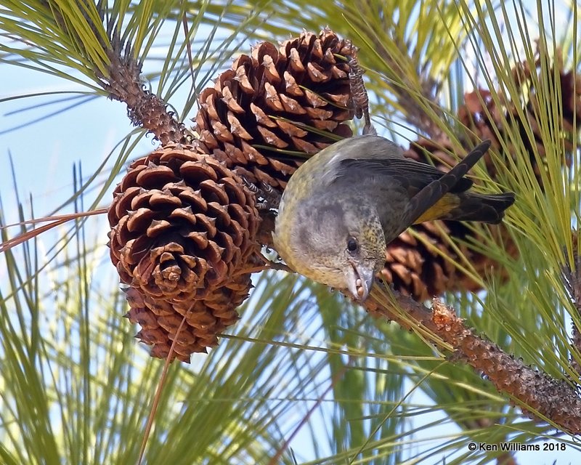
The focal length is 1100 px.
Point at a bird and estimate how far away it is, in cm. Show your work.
Location: (368, 208)
Endpoints: (272, 237), (512, 193)
Span in pixels = √((512 - 272)² + (237 - 193)²) = 244 px
True span ≈ 12.0 cm
Distance = focal length × true span / span in pixels = 1100 × 12.0 / 244 = 54.1 cm
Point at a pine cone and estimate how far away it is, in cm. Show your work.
Location: (278, 107)
Endpoints: (214, 156), (354, 47)
Span in pixels = √((354 - 214)² + (156 - 47)²) = 177 px
True span ≈ 7.9 cm
Distance = focal length × true span / span in pixels = 1100 × 7.9 / 177 = 49.1 cm
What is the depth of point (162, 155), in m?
0.450
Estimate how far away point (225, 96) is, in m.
0.489
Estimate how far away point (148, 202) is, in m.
0.442
